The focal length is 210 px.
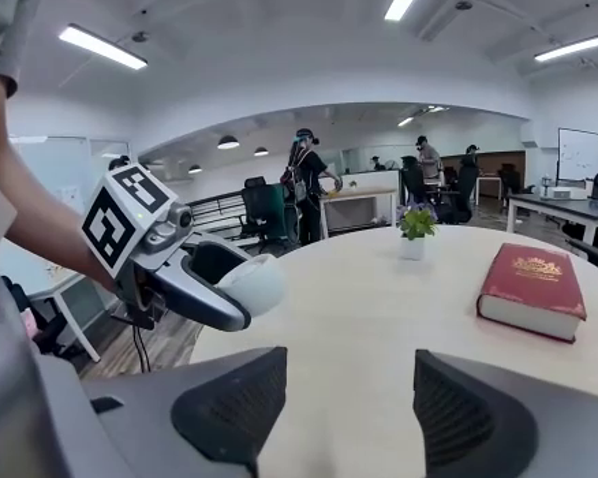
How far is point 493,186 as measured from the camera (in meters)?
3.77

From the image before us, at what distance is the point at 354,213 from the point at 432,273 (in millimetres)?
3095

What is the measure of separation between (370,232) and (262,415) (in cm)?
82.2

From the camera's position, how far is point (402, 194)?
3182 mm

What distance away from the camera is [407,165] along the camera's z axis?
262.2cm

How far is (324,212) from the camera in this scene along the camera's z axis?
256.4 cm

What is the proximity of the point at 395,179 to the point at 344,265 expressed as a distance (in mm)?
3162

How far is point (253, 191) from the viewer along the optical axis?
3.36m

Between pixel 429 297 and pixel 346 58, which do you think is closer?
pixel 429 297

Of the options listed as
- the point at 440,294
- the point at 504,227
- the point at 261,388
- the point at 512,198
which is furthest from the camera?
the point at 504,227

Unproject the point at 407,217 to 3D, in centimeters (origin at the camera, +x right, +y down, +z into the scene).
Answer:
(27.7, -5.8, 48.1)

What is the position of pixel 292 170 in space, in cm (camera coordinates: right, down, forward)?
(-8.1, -72.9, 218.3)

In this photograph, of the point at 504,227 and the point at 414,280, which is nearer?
the point at 414,280

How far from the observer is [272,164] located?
5.16m

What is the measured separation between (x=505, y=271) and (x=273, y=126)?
18.018 feet

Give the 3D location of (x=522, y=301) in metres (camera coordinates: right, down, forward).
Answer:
(0.330, 0.094, 0.187)

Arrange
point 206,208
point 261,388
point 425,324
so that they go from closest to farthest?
point 261,388 < point 425,324 < point 206,208

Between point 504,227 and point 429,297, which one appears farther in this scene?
point 504,227

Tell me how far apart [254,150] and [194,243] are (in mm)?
5428

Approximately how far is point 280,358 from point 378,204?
11.470ft

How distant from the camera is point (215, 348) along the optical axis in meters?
0.36

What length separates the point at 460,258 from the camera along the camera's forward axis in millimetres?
446

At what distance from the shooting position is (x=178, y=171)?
18.171 feet
